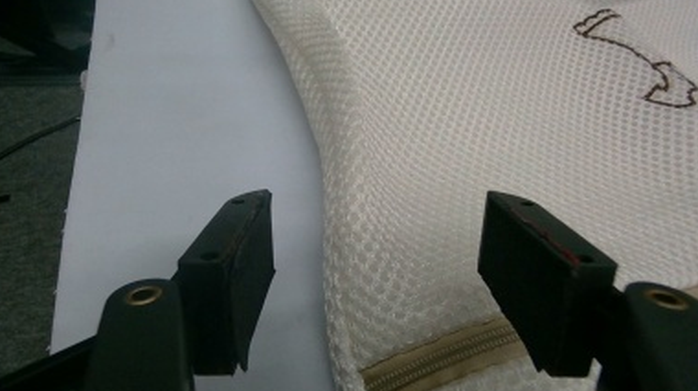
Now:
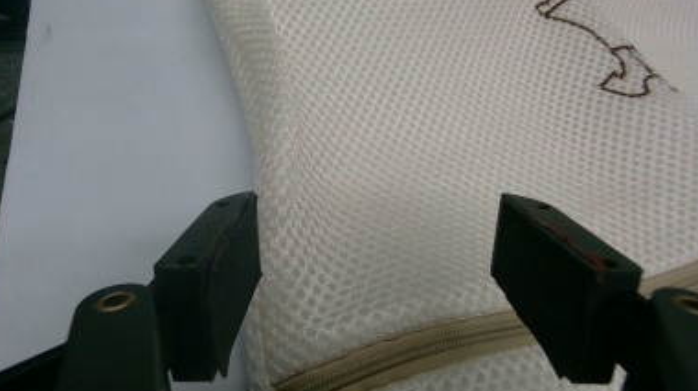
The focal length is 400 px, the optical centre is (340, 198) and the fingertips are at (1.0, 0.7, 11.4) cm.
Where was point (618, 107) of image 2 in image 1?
[665, 117]
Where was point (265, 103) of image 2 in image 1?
[334, 107]
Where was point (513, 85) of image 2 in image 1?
[558, 96]
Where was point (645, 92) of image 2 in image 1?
[691, 103]
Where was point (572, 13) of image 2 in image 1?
[609, 33]
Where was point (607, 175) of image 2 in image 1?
[662, 180]
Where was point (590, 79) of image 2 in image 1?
[634, 92]
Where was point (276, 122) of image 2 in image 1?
[344, 124]
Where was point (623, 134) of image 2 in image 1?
[674, 142]
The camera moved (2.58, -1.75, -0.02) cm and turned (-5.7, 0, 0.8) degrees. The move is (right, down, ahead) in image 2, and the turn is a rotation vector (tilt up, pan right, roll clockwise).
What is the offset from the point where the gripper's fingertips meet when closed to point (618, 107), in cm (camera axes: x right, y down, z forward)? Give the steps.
Match in image 1: (665, 117)
Lens distortion: small
With the camera's turn undone = (665, 117) rotated by (5.7, 0, -0.8) degrees = (672, 70)
Shift in x = 672 − 618 = 54 px
Pixels from centre = 672 − 340 = 332 px
Depth = (focal length × move right − pixels from centre × move ahead) ÷ shift = (400 × 2.58 − 332 × (-0.02)) ÷ 54 = (1032 − (-6.64)) ÷ 54 = 1038.64 ÷ 54 = 19.2 cm
Right of the camera ≈ 13.5 cm
Down from the camera ≈ -4.5 cm
Offset = (right, down, depth) − fingertips = (13.5, -4.5, 19.2) − (1.0, 0.7, 11.4) = (12.5, -5.2, 7.8) cm
Between the fingers? no
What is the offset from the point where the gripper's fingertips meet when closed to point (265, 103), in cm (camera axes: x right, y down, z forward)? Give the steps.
Match in image 1: (334, 107)
Lens distortion: small
With the camera's turn undone = (334, 107) rotated by (5.7, 0, -0.8) degrees = (332, 64)
Shift in x = 332 − 265 = 67 px
Pixels from centre = 332 − 340 = -8 px
Depth = (focal length × move right − pixels from centre × move ahead) ÷ shift = (400 × 2.58 − (-8) × (-0.02)) ÷ 67 = (1032 − 0.16) ÷ 67 = 1031.84 ÷ 67 = 15.4 cm
Right of the camera = (x − centre x) × depth ÷ focal length = (265 − 340) × 15.4 ÷ 400 = -2.9 cm
Down from the camera = (y − centre y) × depth ÷ focal length = (103 − 198) × 15.4 ÷ 400 = -3.7 cm
Offset = (right, down, depth) − fingertips = (-2.9, -3.7, 15.4) − (1.0, 0.7, 11.4) = (-3.9, -4.4, 4.0) cm
Between the fingers? no
